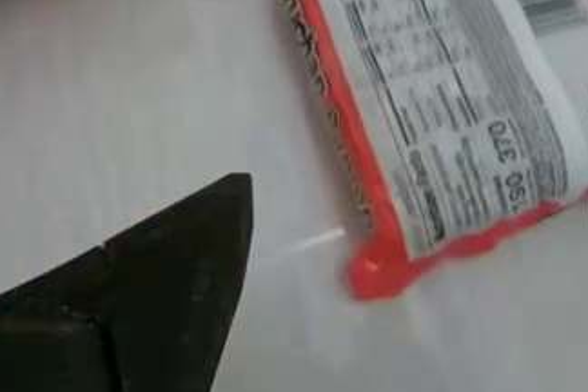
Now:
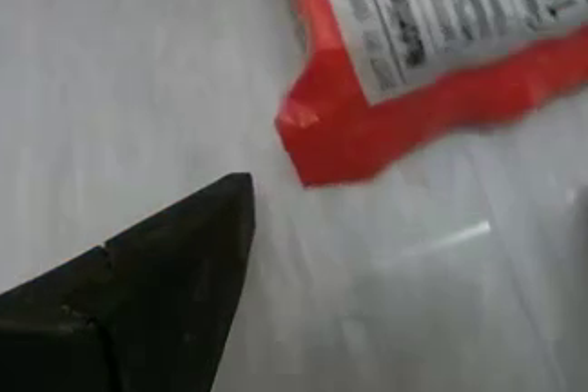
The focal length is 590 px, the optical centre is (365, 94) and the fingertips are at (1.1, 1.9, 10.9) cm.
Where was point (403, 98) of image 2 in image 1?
[429, 256]
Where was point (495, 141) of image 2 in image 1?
[465, 264]
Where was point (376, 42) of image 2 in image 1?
[419, 229]
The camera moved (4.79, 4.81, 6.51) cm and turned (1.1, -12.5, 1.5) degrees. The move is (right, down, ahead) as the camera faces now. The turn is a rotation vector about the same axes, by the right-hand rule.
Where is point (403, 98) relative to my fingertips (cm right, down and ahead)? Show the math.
Same point in image 1: (429, 256)
Lens distortion: small
Corrected for the turn = (429, 256) rotated by (-1.1, 12.5, -1.5) degrees = (570, 273)
Disparity in y = 273 - 98 = 175 px
Pixels from centre = 273 - 94 = 179 px
Depth = (focal length * move down - pixels from centre * move ahead) / disparity = (590 * 4.81 - 179 * 6.51) / 175 = (2837.9 - 1165.29) / 175 = 1672.61 / 175 = 9.6 cm
Right of the camera = (x - centre x) * depth / focal length = (403 - 365) * 9.6 / 590 = 0.6 cm
Down from the camera = (y - centre y) * depth / focal length = (98 - 94) * 9.6 / 590 = 0.1 cm
Offset = (right, down, depth) - fingertips = (0.6, 0.1, 9.6) - (1.1, 1.9, 10.9) = (-0.5, -1.8, -1.3) cm
Is that point where the fingertips would close? no
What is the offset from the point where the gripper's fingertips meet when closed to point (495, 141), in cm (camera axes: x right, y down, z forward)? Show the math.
Same point in image 1: (465, 264)
Lens distortion: small
Corrected for the turn = (465, 264) rotated by (-1.1, 12.5, -1.5) degrees = (611, 283)
Disparity in y = 283 - 141 = 142 px
Pixels from centre = 283 - 94 = 189 px
Depth = (focal length * move down - pixels from centre * move ahead) / disparity = (590 * 4.81 - 189 * 6.51) / 142 = (2837.9 - 1230.39) / 142 = 1607.51 / 142 = 11.3 cm
Right of the camera = (x - centre x) * depth / focal length = (495 - 365) * 11.3 / 590 = 2.5 cm
Down from the camera = (y - centre y) * depth / focal length = (141 - 94) * 11.3 / 590 = 0.9 cm
Offset = (right, down, depth) - fingertips = (2.5, 0.9, 11.3) - (1.1, 1.9, 10.9) = (1.4, -1.0, 0.4) cm
Is that point where the fingertips would close? maybe
